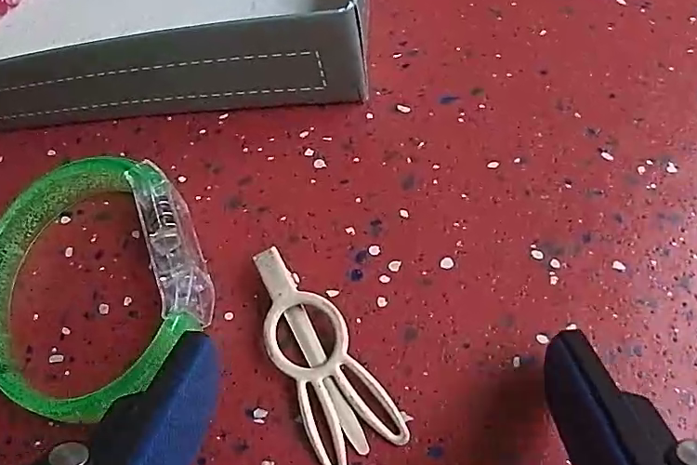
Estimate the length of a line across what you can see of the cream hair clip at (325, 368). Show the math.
Real span ~ 5.3 cm
Endpoints: (264, 250), (368, 452)
Apparent span = sqrt((368 - 264)**2 + (452 - 250)**2) = 227 px
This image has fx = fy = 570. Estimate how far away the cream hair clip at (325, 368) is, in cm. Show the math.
Depth = focal length * real span / apparent span = 570 * 5.3 / 227 = 13.3 cm
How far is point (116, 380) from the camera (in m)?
0.121
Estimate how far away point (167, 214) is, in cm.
13.7
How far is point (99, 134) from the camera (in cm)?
17.3
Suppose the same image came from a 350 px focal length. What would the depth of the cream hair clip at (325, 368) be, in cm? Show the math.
Depth = focal length * real span / apparent span = 350 * 5.3 / 227 = 8.2 cm
